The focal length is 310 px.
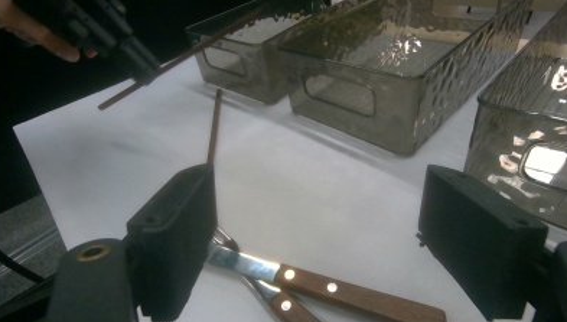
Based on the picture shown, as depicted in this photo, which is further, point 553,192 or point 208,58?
point 208,58

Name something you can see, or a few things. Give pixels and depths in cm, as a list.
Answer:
- knife (331, 288): 18.8 cm

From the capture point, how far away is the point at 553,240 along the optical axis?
19.1 cm

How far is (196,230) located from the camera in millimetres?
81

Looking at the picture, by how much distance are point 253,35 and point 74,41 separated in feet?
0.95

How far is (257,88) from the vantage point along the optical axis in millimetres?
380

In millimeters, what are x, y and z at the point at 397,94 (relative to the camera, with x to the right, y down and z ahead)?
(87, -51, 238)

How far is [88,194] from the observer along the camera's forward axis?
315 millimetres

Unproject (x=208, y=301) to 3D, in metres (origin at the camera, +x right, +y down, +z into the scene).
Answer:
(-0.049, 0.091, 0.204)

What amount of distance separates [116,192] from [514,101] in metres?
0.37

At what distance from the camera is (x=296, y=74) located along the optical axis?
315 millimetres

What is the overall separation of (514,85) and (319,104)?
0.16 m

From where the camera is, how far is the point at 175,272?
68mm

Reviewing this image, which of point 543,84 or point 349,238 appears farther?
point 543,84

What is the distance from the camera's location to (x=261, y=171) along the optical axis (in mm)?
294

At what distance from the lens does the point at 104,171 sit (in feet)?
1.12

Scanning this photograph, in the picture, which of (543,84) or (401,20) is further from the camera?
(401,20)

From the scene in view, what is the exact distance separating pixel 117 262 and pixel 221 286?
0.16 meters
